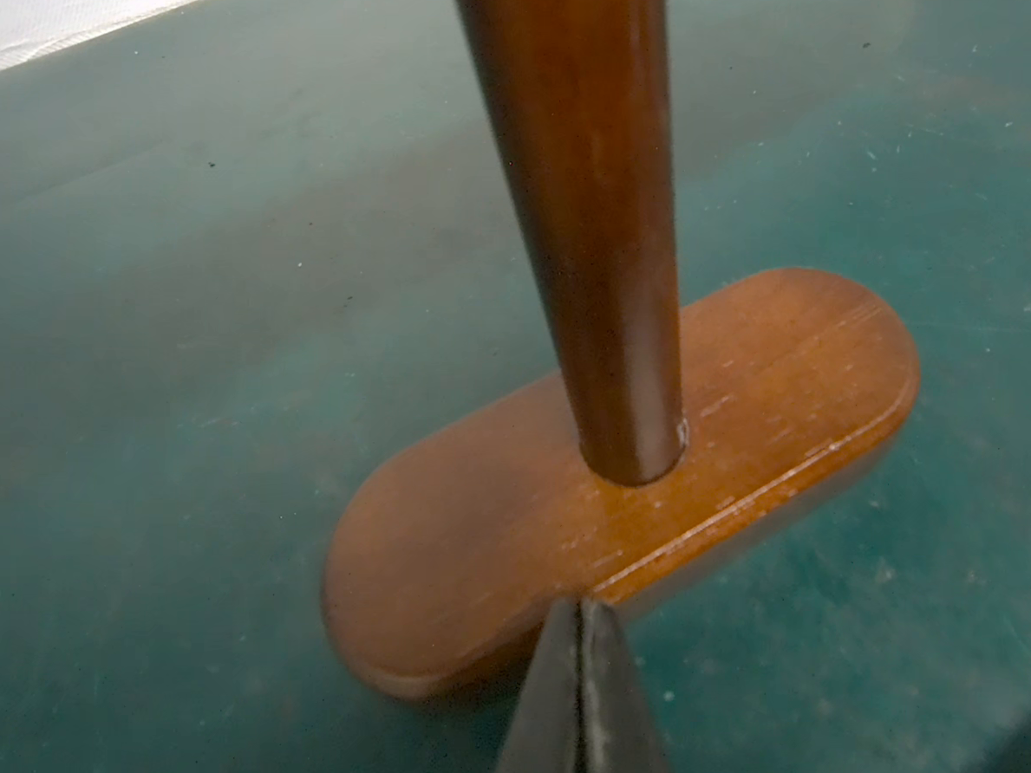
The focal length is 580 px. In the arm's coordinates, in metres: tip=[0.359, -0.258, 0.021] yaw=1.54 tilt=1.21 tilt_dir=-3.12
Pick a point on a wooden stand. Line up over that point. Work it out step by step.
Wooden stand: at (480, 573)
Where the gripper would land: (592, 659)
Error right in the image ≈ -0.017 m
Error up in the image ≈ 0.009 m
Image right, in the arm's axes = (cos(yaw), sin(yaw)) = (cos(1.54), sin(1.54)) = (0.031, 1.000)
Image up, in the arm's axes = (-sin(yaw), cos(yaw)) = (-1.000, 0.031)
Move = error right × image right + error up × image up = -0.017 × (0.031, 1.000) + 0.009 × (-1.000, 0.031) = (-0.010, -0.017) m
New position = tip + move = (0.359, -0.258) + (-0.010, -0.017) = (0.349, -0.275) m
Length of the move = √((-0.010)² + (-0.017)²) = 0.01972 m
Lined up before moving (within 0.02 m)? 0.01972 < 0.02, so yes
